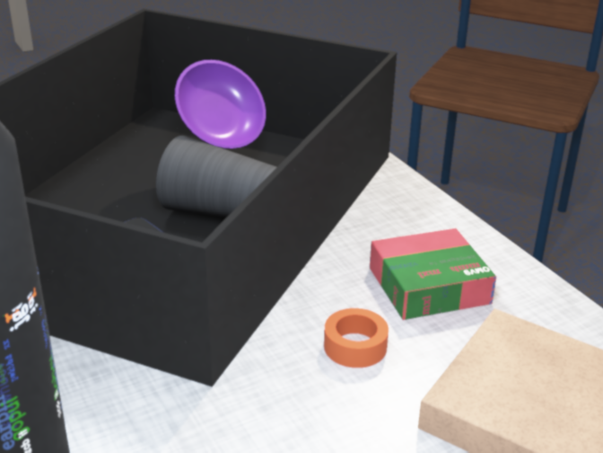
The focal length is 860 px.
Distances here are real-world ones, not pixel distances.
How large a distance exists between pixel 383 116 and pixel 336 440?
400mm

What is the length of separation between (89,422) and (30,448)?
102 millimetres

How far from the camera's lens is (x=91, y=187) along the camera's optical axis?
86.5 cm

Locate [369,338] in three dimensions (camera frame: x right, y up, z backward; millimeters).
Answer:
(53, -88, -675)

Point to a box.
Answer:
(432,273)

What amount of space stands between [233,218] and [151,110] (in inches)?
18.40

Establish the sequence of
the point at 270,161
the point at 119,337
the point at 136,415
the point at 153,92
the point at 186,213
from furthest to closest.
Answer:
1. the point at 153,92
2. the point at 270,161
3. the point at 186,213
4. the point at 119,337
5. the point at 136,415

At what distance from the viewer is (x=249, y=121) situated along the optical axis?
0.85 metres

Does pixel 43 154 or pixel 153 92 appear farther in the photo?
pixel 153 92

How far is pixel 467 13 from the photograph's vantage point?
8.116 feet

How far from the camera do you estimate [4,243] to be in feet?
1.41

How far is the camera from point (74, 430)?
0.59 metres

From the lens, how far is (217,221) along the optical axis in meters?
0.81

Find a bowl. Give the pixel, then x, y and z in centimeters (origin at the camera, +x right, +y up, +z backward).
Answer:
[220,104], at (-7.9, 11.9, -84.6)

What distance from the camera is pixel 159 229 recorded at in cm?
78.5

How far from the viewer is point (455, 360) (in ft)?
2.01

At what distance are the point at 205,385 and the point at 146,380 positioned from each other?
0.04 metres

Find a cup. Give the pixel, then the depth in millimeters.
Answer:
(206, 177), 774 millimeters

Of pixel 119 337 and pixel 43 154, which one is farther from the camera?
pixel 43 154

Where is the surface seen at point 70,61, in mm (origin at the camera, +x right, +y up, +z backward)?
(-230, 164, -867)
